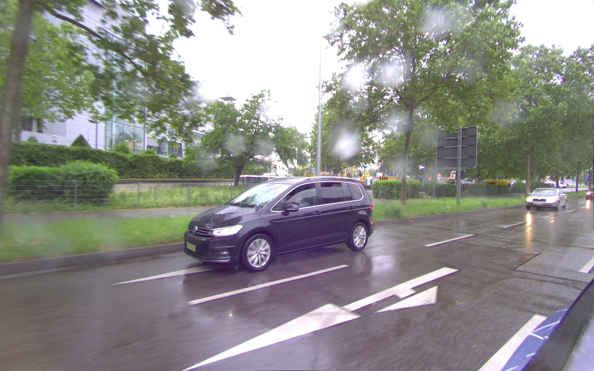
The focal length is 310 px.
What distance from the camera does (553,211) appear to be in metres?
18.3

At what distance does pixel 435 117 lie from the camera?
786 inches

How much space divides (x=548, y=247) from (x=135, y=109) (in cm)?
1297

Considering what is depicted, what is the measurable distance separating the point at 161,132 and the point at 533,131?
35.1 m

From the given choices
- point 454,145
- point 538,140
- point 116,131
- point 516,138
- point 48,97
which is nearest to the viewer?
point 454,145

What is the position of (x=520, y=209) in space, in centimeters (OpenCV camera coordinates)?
(1438, 169, 1942)

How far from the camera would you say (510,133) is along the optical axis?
29.1m

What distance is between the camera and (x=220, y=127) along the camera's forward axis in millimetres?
26595

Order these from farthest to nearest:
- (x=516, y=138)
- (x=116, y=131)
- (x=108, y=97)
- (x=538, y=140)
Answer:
(x=116, y=131), (x=538, y=140), (x=516, y=138), (x=108, y=97)

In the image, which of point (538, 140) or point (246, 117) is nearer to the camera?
point (246, 117)

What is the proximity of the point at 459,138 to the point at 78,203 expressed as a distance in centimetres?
2251

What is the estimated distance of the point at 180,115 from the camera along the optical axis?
999cm

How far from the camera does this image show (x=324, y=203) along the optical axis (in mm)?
6373

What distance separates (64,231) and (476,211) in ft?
62.3

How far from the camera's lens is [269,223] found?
5.39 metres

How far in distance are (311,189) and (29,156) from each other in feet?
58.8

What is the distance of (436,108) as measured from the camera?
720 inches

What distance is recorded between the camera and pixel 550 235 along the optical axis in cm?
943

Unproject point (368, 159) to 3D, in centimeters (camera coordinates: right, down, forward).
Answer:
(1018, -299, 4174)

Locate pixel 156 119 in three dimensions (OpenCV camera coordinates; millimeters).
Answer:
(-4960, -2186, 11127)

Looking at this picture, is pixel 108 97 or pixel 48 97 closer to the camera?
pixel 108 97

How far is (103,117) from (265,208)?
19.2 ft

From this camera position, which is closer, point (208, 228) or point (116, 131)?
point (208, 228)
